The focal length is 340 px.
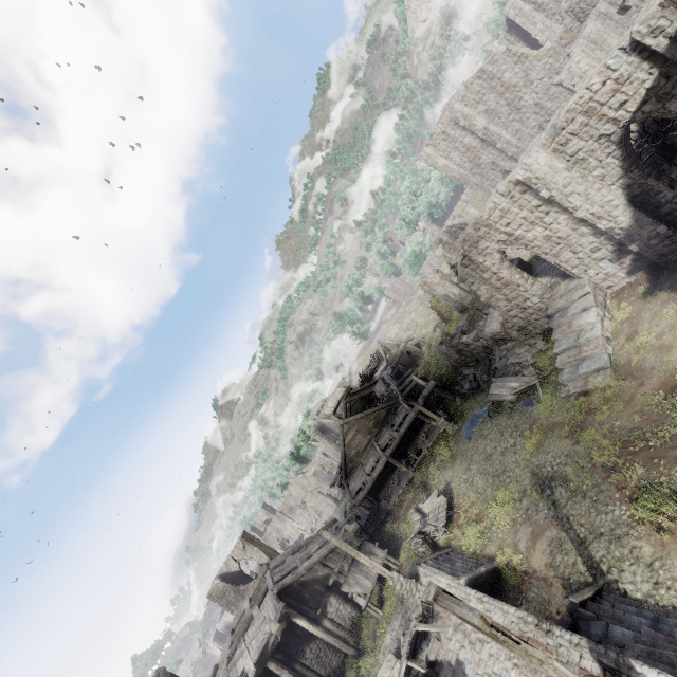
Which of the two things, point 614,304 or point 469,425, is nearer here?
point 614,304

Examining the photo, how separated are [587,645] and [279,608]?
16204 mm

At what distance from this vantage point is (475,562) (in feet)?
48.1

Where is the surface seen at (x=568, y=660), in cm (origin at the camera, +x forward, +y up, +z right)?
(815, -775, 554)

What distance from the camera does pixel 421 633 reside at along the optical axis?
43.5 feet

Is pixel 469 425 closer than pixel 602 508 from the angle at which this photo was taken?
No

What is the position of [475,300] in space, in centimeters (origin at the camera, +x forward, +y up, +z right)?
(2762, 306, 1118)

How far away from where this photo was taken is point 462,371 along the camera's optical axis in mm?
26656

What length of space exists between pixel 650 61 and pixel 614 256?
290 inches

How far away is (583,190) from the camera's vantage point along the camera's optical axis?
1345 cm

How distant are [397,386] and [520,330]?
14583 millimetres

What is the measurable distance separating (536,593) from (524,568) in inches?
35.7

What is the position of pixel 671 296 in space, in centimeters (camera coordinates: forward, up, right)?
(1336, 165, 1313)

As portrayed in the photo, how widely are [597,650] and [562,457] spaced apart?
7441 mm

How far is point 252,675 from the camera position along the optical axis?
665 inches

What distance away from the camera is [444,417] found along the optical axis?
24609 millimetres

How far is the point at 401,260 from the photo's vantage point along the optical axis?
229ft

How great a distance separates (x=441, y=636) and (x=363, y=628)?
35.0 feet

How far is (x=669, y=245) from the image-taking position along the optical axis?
13.5 metres

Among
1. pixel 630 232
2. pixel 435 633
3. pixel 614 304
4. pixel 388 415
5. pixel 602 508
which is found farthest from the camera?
pixel 388 415

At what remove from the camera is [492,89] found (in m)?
29.0

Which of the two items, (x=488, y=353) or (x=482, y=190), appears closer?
(x=488, y=353)

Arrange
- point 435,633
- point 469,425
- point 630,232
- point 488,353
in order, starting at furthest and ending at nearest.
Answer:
point 488,353
point 469,425
point 630,232
point 435,633
